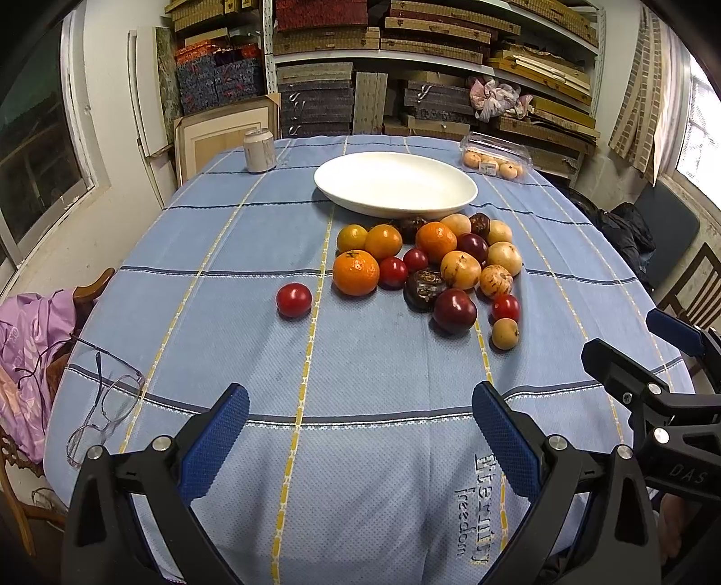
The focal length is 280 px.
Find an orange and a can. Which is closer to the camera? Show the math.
Orange: pixel (356, 272), depth ≈ 25.7 cm
Can: pixel (259, 151), depth ≈ 46.8 cm
Compare the depths: 25.7 < 46.8
Closer to the camera: orange
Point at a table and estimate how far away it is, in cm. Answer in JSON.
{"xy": [203, 315], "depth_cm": 25.9}
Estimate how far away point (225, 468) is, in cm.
16.2
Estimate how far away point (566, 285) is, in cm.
30.0
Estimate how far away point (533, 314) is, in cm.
26.0
